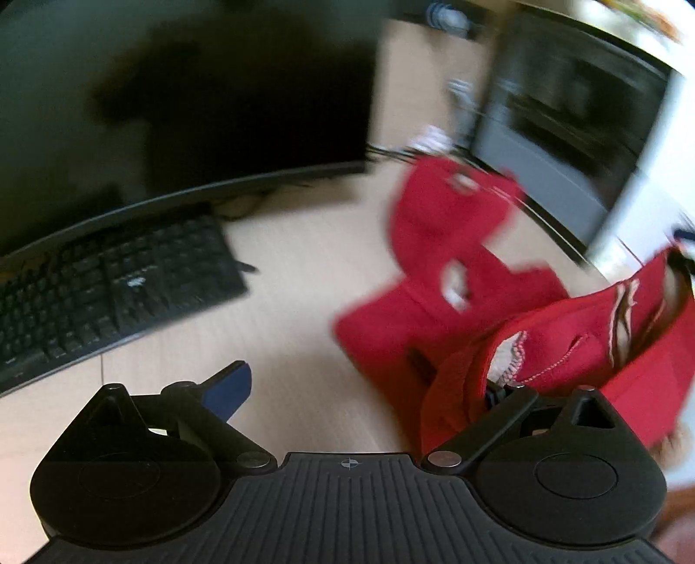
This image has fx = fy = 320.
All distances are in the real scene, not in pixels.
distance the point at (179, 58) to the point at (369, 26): 20.3 cm
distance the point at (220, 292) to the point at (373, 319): 16.4 cm
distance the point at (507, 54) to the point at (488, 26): 8.9 cm
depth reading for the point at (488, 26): 47.6 cm
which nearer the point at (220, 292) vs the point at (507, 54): The point at (220, 292)
